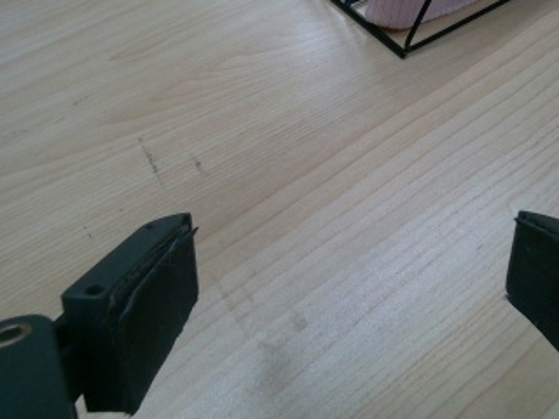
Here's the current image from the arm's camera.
Input: Distance from camera: which is greater, the point at (423, 346) or the point at (89, 65)?
A) the point at (89, 65)
B) the point at (423, 346)
Output: A) the point at (89, 65)
Input: closer one? the point at (32, 212) / the point at (338, 364)
A) the point at (32, 212)
B) the point at (338, 364)
Output: B) the point at (338, 364)
Input: Quick one: depth of the point at (189, 72)?
A) 247 millimeters
B) 612 millimeters
C) 157 millimeters
D) 389 millimeters
Output: A) 247 millimeters
